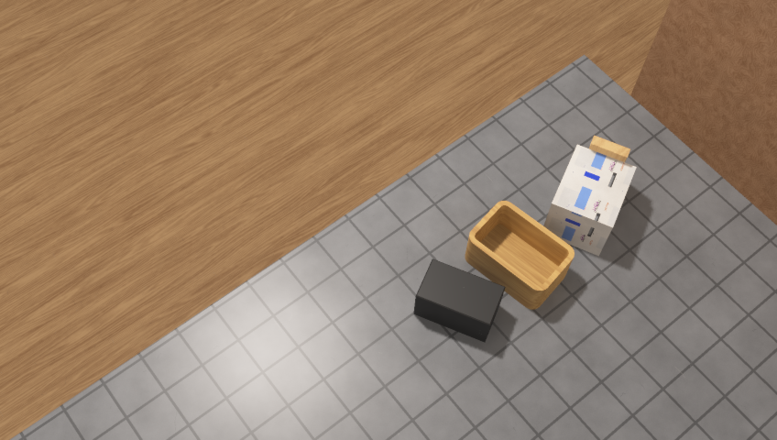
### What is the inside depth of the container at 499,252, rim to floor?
1.9 inches

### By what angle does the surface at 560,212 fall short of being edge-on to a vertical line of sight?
1 degree

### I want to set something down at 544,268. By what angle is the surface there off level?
0 degrees

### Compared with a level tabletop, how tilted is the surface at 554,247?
90 degrees

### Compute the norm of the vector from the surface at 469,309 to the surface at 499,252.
4.7 inches

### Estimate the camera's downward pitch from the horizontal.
61 degrees

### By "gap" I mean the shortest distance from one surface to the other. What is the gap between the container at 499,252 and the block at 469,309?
0.7 inches

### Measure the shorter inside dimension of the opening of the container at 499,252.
2.4 inches

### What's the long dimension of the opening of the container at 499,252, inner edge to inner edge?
3.9 inches

